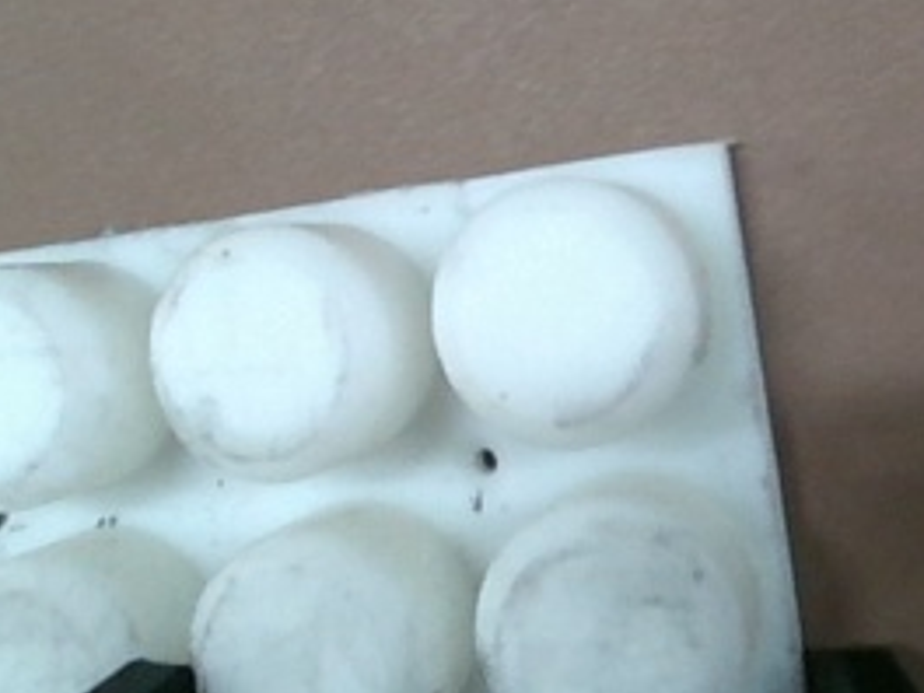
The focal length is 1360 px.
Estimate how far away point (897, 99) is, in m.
0.150
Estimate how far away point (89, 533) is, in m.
0.156
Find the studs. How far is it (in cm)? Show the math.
Position in the image: (292, 348)
Opposite edges: (151, 366), (429, 332)
Span in the image = sqrt((429 - 151)**2 + (366 - 332)**2) = 280 px
Actual span ~ 2.9 cm
Distance = focal length * actual span / span in the image = 1360 * 2.9 / 280 = 14.1 cm
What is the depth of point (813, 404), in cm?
15.1
